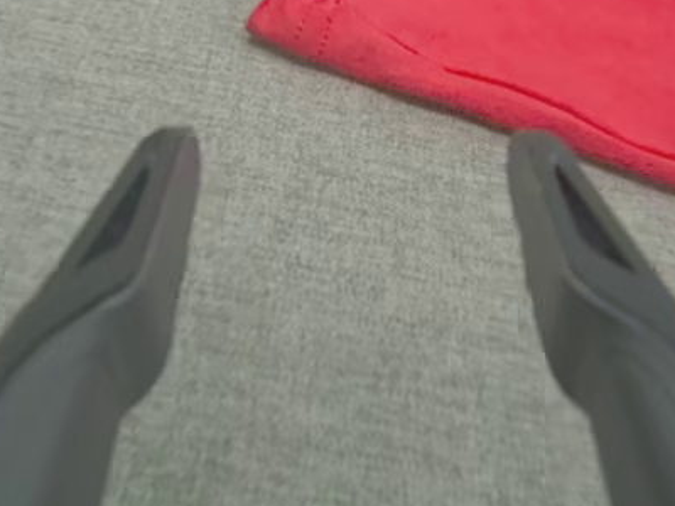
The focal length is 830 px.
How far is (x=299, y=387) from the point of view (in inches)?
5.39

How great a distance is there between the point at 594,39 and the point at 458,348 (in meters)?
0.091

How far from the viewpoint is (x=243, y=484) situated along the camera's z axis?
5.06 inches

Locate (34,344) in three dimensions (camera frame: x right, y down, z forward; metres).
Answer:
(-0.027, 0.008, 0.077)

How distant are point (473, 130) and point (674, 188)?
44mm

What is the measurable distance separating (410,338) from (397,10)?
0.078 m

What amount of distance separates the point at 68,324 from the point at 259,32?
0.108m

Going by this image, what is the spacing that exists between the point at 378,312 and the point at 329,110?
46 mm

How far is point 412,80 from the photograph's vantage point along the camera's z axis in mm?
170

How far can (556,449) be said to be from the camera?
139 mm

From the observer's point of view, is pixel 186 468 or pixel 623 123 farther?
pixel 623 123

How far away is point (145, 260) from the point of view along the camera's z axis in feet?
0.279

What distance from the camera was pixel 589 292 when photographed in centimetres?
7.8

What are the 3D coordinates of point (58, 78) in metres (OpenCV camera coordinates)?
(-0.054, -0.034, 0.162)

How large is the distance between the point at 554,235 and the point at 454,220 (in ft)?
0.237

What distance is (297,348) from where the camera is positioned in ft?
0.460

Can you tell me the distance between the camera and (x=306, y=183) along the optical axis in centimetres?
15.7

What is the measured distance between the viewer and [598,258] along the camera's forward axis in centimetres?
8.2

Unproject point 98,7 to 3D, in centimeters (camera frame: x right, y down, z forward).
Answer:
(-5.1, -5.2, 17.4)
